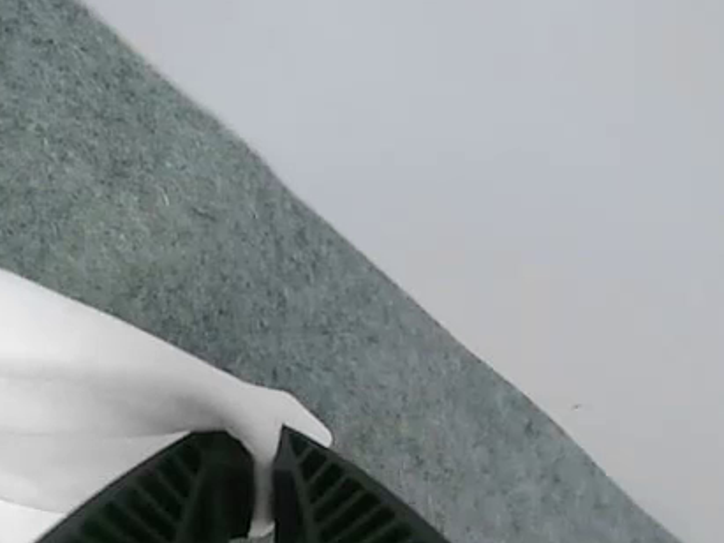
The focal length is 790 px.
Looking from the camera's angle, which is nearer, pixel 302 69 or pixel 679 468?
pixel 302 69

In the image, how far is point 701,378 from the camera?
1.133 feet

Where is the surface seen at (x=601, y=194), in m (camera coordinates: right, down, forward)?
(0.084, -0.027, 0.288)

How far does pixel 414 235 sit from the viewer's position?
33.5 cm

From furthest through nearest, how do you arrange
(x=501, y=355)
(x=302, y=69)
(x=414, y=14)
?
(x=501, y=355) > (x=302, y=69) > (x=414, y=14)

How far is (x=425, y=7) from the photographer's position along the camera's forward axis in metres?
0.254

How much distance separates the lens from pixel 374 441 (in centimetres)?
33.6

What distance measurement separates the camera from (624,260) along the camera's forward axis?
0.308 meters

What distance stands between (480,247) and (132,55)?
15.6 cm

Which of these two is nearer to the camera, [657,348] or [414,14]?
[414,14]

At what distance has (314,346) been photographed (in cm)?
32.8

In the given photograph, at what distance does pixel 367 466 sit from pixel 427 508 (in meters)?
0.039

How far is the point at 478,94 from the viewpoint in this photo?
0.894ft

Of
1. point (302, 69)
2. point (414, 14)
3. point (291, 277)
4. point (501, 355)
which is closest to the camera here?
point (414, 14)

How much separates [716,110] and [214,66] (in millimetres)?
172

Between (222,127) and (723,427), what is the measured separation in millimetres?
258

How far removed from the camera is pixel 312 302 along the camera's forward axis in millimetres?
333

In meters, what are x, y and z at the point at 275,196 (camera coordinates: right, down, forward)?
(-0.036, -0.032, 0.334)

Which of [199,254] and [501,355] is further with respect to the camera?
[501,355]

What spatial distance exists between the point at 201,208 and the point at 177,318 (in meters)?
0.046

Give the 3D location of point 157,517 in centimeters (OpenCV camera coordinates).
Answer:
(-2.7, 3.3, 10.4)

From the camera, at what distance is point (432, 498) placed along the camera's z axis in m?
0.350

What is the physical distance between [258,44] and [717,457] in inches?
11.19
